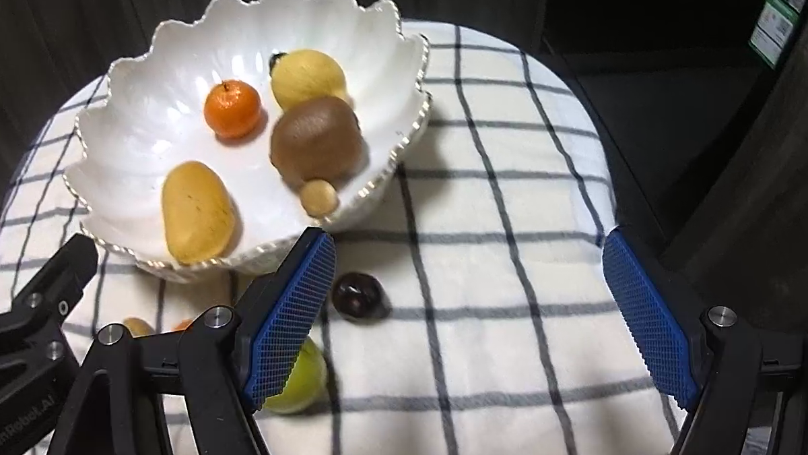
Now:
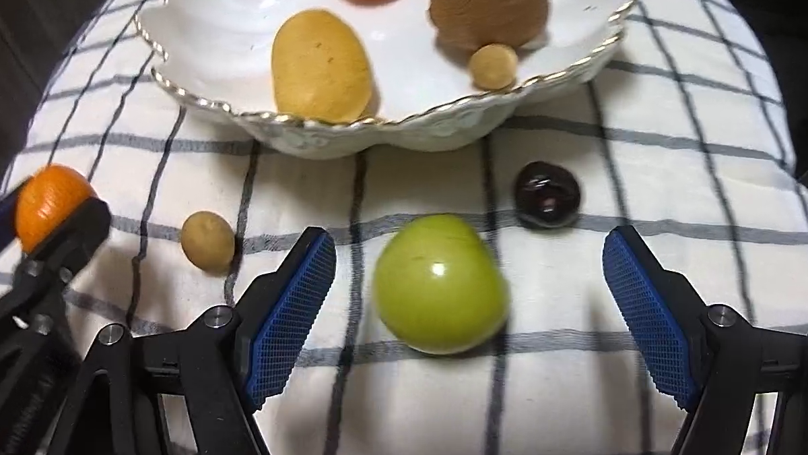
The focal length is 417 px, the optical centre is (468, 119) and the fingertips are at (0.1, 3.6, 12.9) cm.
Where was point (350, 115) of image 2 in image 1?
[215, 251]
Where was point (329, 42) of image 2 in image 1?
[197, 193]
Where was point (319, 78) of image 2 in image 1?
[192, 224]
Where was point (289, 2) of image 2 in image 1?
[179, 144]
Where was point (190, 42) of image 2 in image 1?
[106, 189]
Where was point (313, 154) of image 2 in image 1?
[191, 279]
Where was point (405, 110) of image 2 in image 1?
[255, 240]
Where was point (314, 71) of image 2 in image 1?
[188, 218]
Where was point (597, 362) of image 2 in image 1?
[405, 419]
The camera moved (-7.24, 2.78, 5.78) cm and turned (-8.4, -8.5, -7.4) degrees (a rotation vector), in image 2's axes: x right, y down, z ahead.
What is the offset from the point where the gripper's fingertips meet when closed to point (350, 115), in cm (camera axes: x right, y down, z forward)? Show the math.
Match in image 1: (215, 251)
Lens distortion: too large to triangulate
Depth: about 17.9 cm
Right of the camera = (x - centre x) * depth / focal length = (350 - 468) * 17.9 / 417 = -5.1 cm
Down from the camera = (y - centre y) * depth / focal length = (115 - 119) * 17.9 / 417 = -0.2 cm
Offset = (right, down, depth) - fingertips = (-5.1, -0.2, 17.9) - (0.1, 3.6, 12.9) = (-5.2, -3.8, 5.0) cm
Would closing now pinch that exact spot? no
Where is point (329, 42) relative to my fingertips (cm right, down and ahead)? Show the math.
Match in image 1: (197, 193)
Lens distortion: too large to triangulate
Depth: about 18.3 cm
Right of the camera: about -6.4 cm
Down from the camera: about -3.6 cm
Offset = (right, down, depth) - fingertips = (-6.4, -3.6, 18.3) - (0.1, 3.6, 12.9) = (-6.5, -7.2, 5.4) cm
Would closing now pinch that exact spot? no
